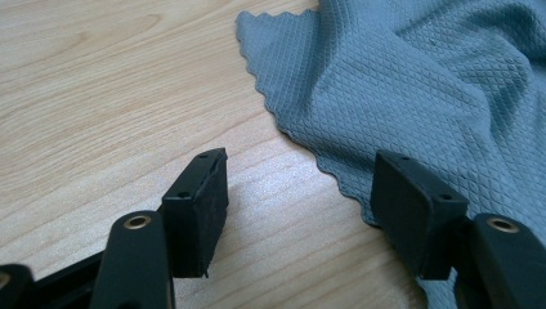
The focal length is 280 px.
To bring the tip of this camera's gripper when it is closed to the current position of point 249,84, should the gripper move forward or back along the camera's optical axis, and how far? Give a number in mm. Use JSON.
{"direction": "forward", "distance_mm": 26}

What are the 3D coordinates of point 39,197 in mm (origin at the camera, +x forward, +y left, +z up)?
(108, 91, -17)

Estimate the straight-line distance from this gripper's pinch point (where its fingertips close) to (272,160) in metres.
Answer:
0.012

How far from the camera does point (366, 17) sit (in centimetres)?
13.9

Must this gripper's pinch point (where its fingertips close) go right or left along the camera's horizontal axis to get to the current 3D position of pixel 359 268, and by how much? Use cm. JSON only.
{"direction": "right", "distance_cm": 2.0}

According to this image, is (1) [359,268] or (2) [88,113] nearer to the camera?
(1) [359,268]

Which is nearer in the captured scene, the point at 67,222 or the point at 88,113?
the point at 67,222

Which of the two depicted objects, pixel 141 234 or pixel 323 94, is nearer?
pixel 141 234

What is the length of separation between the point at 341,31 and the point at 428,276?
0.378 feet

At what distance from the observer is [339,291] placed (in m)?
0.092

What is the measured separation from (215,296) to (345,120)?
0.276 feet

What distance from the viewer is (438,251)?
6.8 cm

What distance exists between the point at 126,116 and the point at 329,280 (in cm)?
11.1

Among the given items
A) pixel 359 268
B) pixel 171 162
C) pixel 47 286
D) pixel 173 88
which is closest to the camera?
pixel 47 286

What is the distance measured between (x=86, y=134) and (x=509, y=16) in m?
0.218

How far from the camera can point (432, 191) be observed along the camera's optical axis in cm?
6.8

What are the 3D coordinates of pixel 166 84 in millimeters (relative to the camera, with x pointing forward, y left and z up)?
(140, 53, 35)

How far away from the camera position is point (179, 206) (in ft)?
0.218

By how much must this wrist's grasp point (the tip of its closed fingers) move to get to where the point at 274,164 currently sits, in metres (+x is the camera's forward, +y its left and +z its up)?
(0.003, 0.009, 0.004)

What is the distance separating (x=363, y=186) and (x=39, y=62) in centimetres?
17.5

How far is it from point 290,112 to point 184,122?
0.048 meters

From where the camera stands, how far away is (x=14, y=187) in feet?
0.363

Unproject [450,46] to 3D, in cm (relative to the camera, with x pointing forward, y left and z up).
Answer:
(14.8, -9.4, 5.8)

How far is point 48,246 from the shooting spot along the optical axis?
9.9 centimetres

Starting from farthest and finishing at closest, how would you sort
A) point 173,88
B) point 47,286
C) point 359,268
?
point 173,88
point 359,268
point 47,286

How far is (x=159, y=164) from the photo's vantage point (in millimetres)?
116

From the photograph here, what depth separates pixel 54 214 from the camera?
10.5 centimetres
